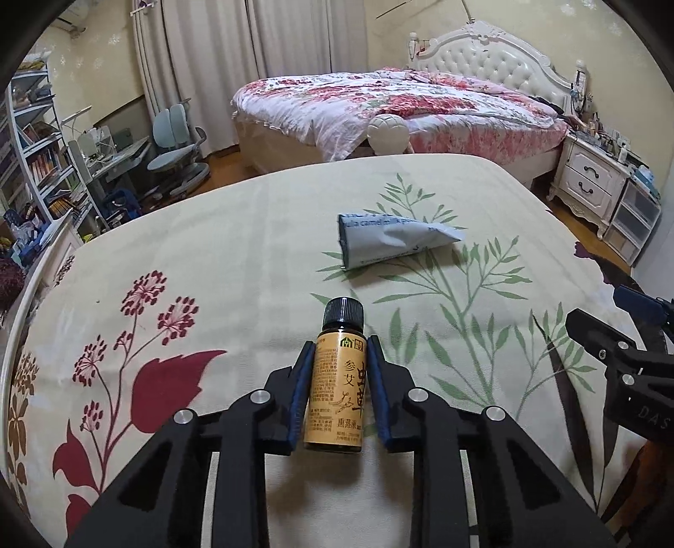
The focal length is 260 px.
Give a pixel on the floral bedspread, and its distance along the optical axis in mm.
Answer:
(236,253), 203 mm

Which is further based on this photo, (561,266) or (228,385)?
(561,266)

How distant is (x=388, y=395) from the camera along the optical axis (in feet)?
0.254

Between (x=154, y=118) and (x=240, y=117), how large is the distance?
1.066 metres

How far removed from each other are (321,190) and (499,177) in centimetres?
23.6

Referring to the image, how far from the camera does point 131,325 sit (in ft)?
0.534

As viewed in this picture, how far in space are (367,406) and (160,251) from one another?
247 millimetres

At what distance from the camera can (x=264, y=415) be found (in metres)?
0.069

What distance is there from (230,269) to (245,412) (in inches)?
5.75

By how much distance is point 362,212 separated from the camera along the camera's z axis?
0.737ft

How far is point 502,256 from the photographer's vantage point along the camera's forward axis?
177 mm

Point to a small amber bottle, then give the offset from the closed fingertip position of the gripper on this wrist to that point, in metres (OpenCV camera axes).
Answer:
(339, 388), offset (0.001, 0.006, -0.036)

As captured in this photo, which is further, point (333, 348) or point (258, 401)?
point (333, 348)

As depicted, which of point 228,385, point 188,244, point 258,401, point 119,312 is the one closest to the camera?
point 258,401

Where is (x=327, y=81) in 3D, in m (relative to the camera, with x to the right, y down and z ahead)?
(-0.087, -1.493, 1.487)

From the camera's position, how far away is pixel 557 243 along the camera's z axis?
0.185 metres

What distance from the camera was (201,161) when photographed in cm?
215.5

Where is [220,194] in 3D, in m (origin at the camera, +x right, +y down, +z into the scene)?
(-0.147, -0.110, 0.285)

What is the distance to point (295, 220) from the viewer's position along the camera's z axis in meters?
0.225
